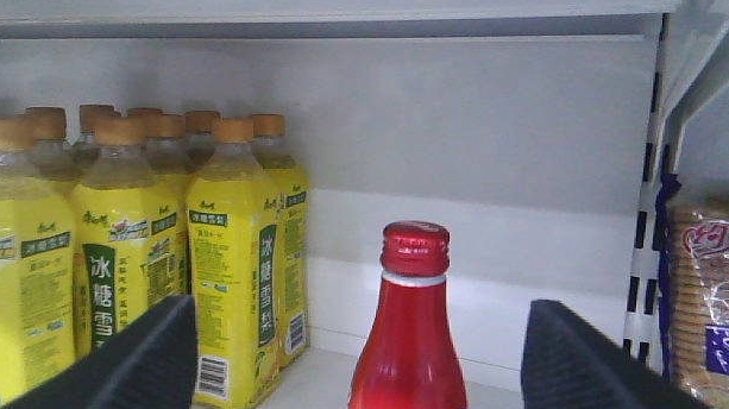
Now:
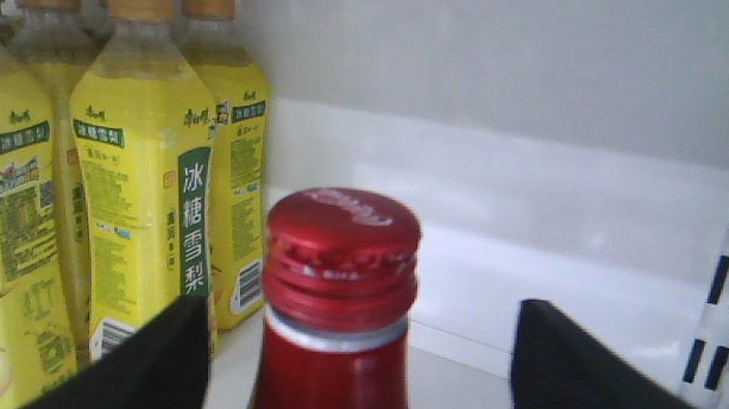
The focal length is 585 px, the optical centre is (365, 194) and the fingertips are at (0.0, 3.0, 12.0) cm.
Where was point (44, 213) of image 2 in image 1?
[170, 276]
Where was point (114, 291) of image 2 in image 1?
[212, 333]
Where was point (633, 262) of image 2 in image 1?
[576, 287]
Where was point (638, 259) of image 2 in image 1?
[579, 285]
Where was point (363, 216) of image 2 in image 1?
[424, 228]
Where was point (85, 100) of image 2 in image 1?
[199, 197]
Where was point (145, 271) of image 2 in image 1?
[237, 314]
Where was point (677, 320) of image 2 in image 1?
[610, 326]
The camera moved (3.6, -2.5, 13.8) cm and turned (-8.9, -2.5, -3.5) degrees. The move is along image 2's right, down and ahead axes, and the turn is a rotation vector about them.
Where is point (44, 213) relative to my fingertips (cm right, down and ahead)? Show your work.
Match in image 1: (170, 276)
Lens distortion: small
With the camera's turn undone = (170, 276) rotated by (8.9, 2.5, 3.5) degrees = (198, 173)
Shift in x = 198 - 44 = 154 px
Pixels from centre = 198 - 365 = -167 px
Depth = (focal length * move right - pixels from centre * move ahead) / shift = (585 * 3.6 - (-167) * 13.8) / 154 = (2106 - (-2304.6)) / 154 = 4410.6 / 154 = 28.6 cm
Right of the camera ≈ -15.5 cm
Down from the camera ≈ 0.9 cm
Offset = (right, down, depth) - fingertips = (-15.5, 0.9, 28.6) - (0.0, 3.0, 12.0) = (-15.5, -2.1, 16.6) cm
Between the fingers? no
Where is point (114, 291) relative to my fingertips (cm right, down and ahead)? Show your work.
Match in image 1: (212, 333)
Lens distortion: small
With the camera's turn undone = (212, 333) rotated by (8.9, 2.5, 3.5) degrees = (237, 230)
Shift in x = 237 - 114 = 123 px
Pixels from centre = 237 - 365 = -128 px
Depth = (focal length * move right - pixels from centre * move ahead) / shift = (585 * 3.6 - (-128) * 13.8) / 123 = (2106 - (-1766.4)) / 123 = 3872.4 / 123 = 31.5 cm
Right of the camera = (x - centre x) * depth / focal length = (114 - 365) * 31.5 / 585 = -13.5 cm
Down from the camera = (y - centre y) * depth / focal length = (291 - 194) * 31.5 / 585 = 5.2 cm
Offset = (right, down, depth) - fingertips = (-13.5, 5.2, 31.5) - (0.0, 3.0, 12.0) = (-13.5, 2.2, 19.5) cm
Between the fingers? no
